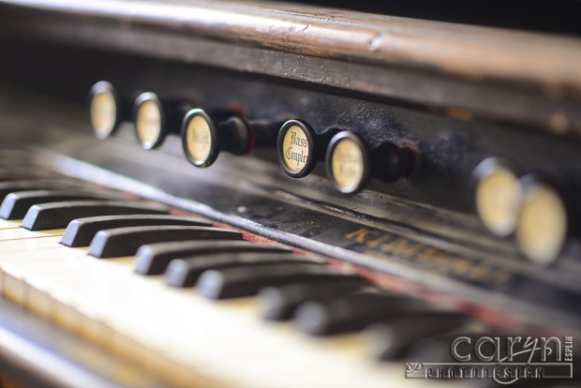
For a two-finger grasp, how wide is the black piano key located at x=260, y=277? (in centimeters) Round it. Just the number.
1
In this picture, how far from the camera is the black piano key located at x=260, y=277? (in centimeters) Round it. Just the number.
51
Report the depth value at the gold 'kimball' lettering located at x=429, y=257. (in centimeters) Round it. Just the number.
53
